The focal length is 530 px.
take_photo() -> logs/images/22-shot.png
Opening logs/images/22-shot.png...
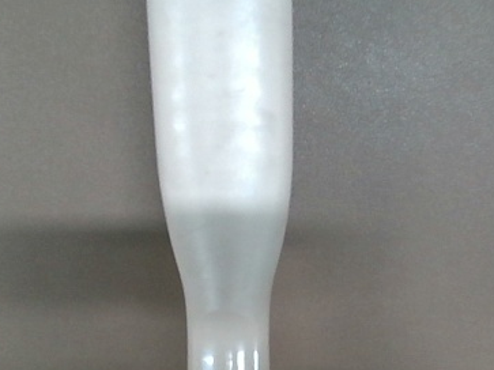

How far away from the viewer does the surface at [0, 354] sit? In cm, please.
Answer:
20.0 centimeters.
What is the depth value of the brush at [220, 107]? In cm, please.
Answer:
13.5 centimeters.
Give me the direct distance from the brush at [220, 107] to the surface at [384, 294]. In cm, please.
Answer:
9.9 centimeters.
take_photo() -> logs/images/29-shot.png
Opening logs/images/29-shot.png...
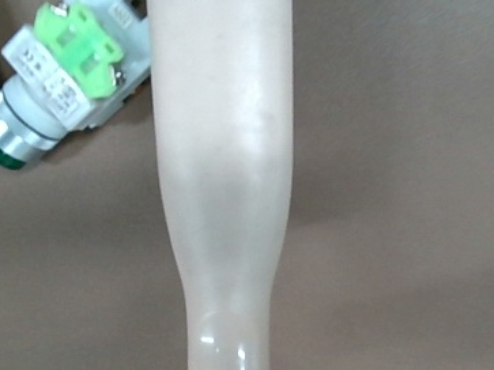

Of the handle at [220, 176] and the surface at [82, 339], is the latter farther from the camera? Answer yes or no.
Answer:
Yes.
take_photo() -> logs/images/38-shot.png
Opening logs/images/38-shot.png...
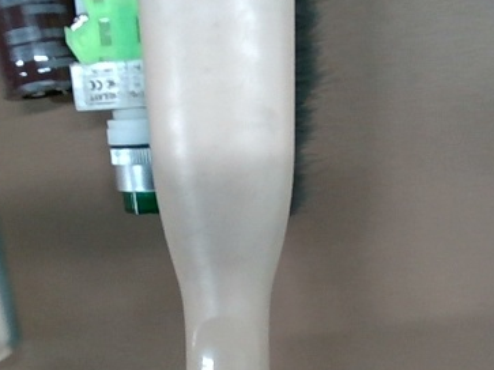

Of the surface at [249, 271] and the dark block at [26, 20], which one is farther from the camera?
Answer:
The dark block at [26, 20].
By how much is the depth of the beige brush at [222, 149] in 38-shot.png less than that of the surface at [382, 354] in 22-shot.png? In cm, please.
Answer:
5.3 centimeters.
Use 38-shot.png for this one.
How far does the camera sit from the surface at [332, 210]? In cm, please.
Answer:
18.4 centimeters.
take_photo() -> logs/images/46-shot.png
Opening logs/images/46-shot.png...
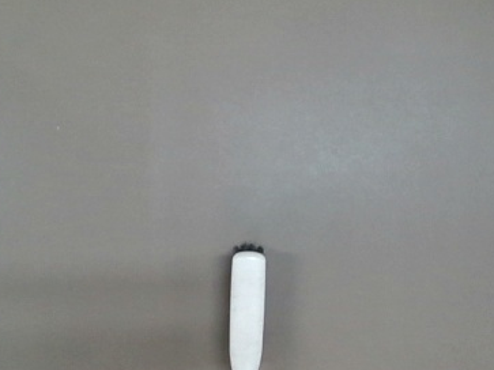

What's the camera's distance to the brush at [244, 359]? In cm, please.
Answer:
59.7 centimeters.
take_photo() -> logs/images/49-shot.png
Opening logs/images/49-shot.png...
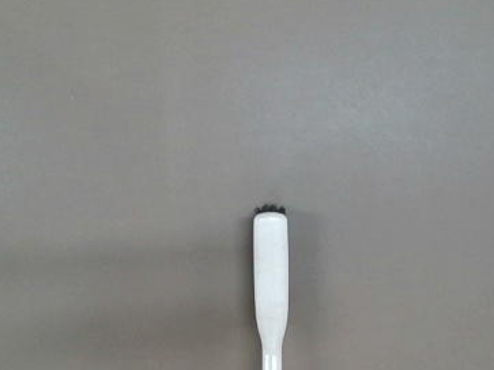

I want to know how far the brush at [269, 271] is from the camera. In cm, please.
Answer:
59.5 centimeters.
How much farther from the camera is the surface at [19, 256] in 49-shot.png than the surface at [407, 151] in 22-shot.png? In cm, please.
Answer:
46.9 centimeters.
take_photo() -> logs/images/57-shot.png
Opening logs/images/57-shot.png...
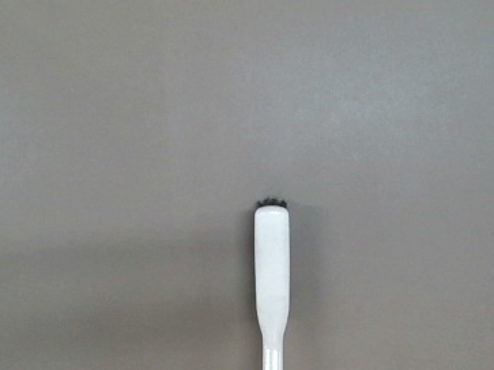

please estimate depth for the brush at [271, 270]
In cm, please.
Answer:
59.3 centimeters.
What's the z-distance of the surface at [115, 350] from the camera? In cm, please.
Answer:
65.6 centimeters.
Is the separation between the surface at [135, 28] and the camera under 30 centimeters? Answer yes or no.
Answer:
No.
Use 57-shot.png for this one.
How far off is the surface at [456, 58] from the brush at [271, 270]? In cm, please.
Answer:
32.4 centimeters.
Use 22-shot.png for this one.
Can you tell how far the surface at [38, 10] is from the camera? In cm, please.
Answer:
19.1 centimeters.
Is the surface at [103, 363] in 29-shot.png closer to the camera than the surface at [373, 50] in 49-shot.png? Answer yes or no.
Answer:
Yes.
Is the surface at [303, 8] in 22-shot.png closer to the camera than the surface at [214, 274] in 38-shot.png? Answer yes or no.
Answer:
No.
